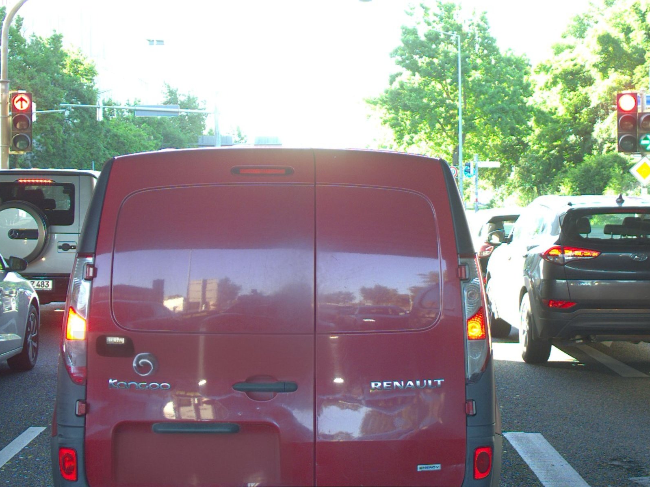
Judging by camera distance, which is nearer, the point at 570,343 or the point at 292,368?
the point at 292,368

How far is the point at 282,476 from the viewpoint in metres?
5.08

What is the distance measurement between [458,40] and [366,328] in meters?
69.8

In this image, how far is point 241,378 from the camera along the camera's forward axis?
5.06 m

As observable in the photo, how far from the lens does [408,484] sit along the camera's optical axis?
5.10m

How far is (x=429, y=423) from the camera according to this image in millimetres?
5084

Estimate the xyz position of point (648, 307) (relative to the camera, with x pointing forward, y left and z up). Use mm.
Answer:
(12614, -2936, -574)

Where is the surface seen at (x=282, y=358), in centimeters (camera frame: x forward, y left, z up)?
(506, 15, -42)

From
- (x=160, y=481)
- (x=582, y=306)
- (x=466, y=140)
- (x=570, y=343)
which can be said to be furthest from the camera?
(x=466, y=140)

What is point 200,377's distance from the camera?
509 cm

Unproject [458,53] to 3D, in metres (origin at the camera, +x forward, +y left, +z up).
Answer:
(70.92, -6.78, 9.63)

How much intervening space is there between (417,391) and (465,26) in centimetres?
6792

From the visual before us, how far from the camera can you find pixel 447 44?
73.4 metres

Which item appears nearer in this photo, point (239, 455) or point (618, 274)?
point (239, 455)

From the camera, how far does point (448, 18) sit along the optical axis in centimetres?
7510

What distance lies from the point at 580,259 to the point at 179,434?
816 centimetres

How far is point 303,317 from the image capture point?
5.07 m

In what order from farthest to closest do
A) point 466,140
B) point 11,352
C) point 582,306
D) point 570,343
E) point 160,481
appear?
point 466,140
point 570,343
point 582,306
point 11,352
point 160,481

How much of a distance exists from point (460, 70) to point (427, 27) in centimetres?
524

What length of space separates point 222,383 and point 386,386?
0.60 meters

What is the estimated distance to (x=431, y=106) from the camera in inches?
2829

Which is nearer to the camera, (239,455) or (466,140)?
(239,455)

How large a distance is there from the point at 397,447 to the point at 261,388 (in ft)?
1.78
